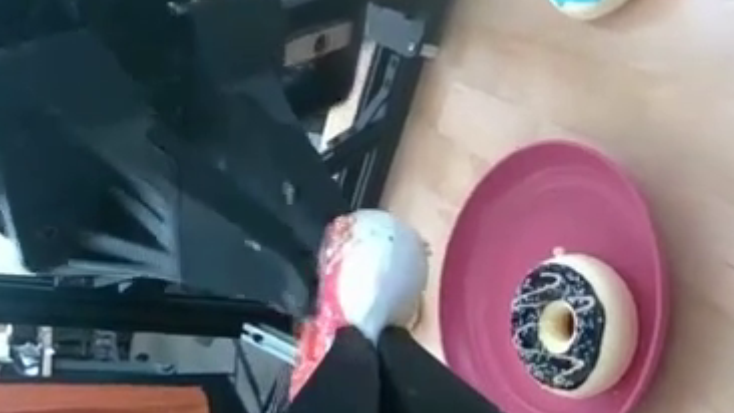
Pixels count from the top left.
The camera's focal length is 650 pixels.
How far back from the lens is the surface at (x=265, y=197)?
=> 14.0 centimeters from the camera.
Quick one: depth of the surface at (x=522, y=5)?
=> Approximately 51.5 centimeters.
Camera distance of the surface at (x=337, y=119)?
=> Close to 74.5 centimeters.
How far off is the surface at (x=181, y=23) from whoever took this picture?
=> Roughly 17.0 centimeters.
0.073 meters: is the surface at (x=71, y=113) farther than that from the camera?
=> yes
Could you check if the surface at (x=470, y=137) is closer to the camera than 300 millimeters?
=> no
